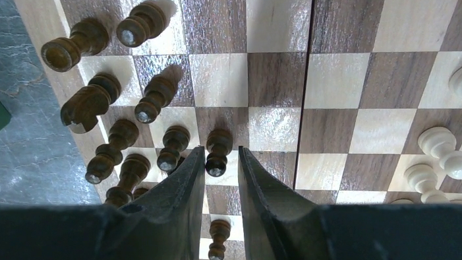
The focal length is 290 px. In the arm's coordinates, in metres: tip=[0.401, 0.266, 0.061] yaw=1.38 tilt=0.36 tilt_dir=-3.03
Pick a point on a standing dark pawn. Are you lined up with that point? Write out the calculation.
Standing dark pawn: at (217, 149)
Where the gripper would land: (222, 147)
Error right in the picture ≈ -0.004 m
Error up in the picture ≈ -0.003 m
Picture right, in the arm's axes = (cos(yaw), sin(yaw)) = (cos(1.38), sin(1.38)) = (0.190, 0.982)
Picture up, in the arm's axes = (-sin(yaw), cos(yaw)) = (-0.982, 0.190)
Move = error right · picture right + error up · picture up = -0.004 · (0.190, 0.982) + (-0.003) · (-0.982, 0.190) = (0.002, -0.004) m
New position = tip + move = (0.401, 0.266) + (0.002, -0.004) = (0.403, 0.262) m
Length of the move = √(0.002² + (-0.004)²) = 0.004 m
Lined up (within 0.02 m)? 0.004 < 0.02, so yes
